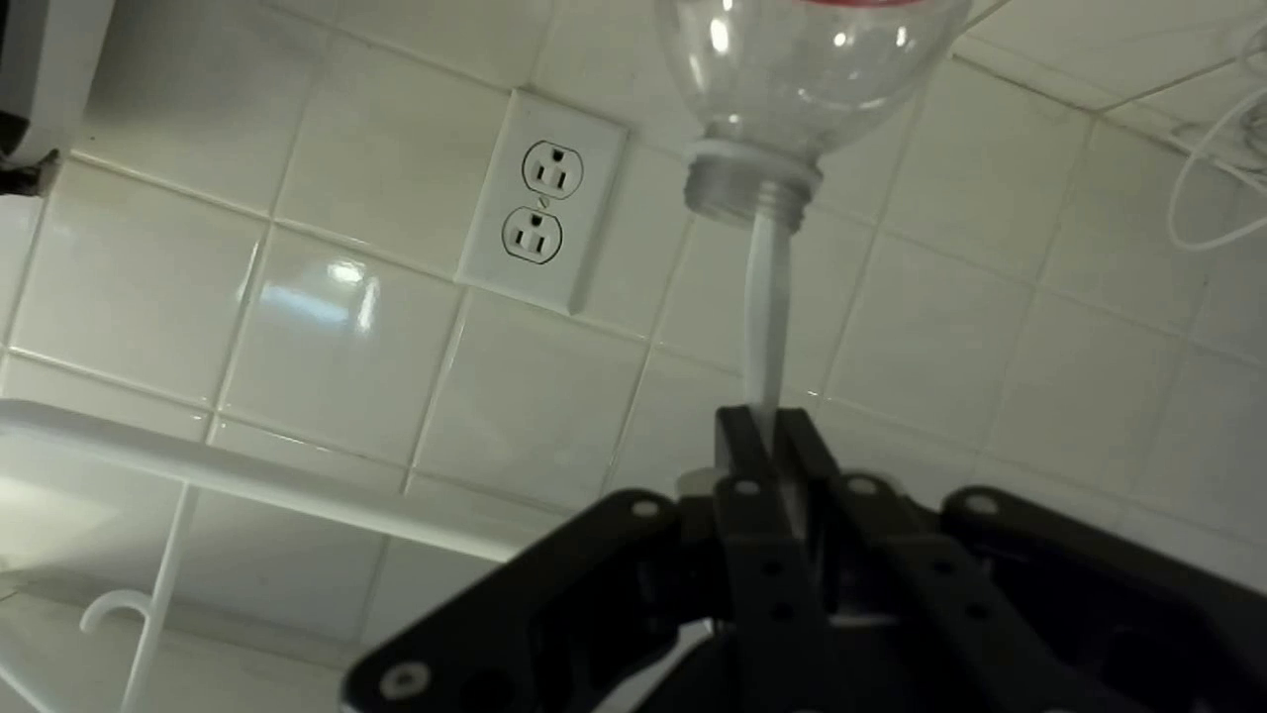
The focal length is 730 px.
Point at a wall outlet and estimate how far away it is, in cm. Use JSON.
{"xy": [556, 152], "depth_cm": 41.0}
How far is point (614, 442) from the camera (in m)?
0.432
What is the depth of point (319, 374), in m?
0.409
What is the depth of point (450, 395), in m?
0.418
